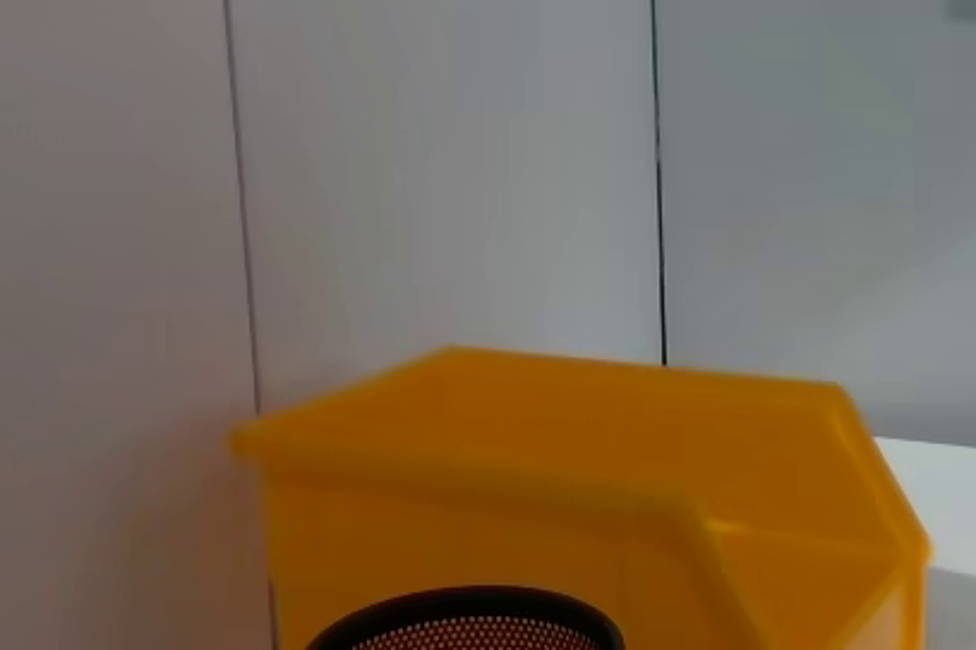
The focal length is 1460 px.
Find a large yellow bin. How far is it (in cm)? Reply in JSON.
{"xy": [727, 588], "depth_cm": 43.3}
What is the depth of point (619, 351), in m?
0.91
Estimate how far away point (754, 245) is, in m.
0.93
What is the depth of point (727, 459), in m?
0.57
